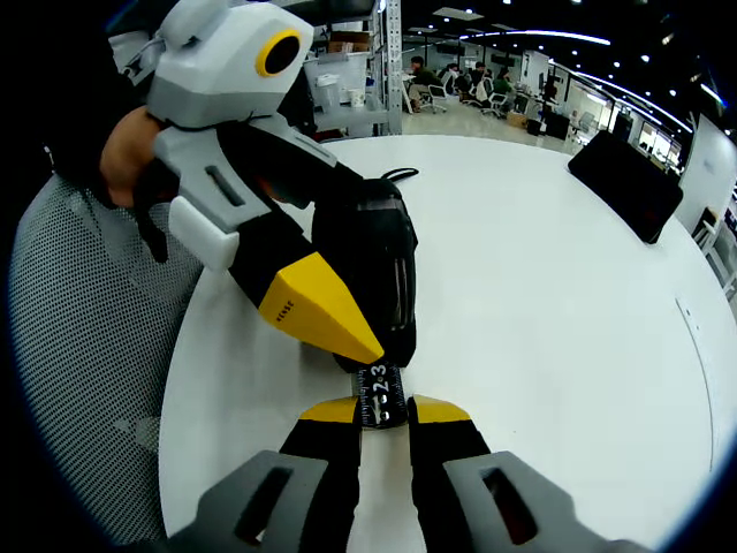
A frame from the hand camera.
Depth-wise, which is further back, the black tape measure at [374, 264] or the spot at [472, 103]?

The farther one is the spot at [472, 103].

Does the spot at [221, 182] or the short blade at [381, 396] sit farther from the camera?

The farther one is the short blade at [381, 396].

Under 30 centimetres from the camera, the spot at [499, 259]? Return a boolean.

True

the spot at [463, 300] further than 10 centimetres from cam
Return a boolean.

True

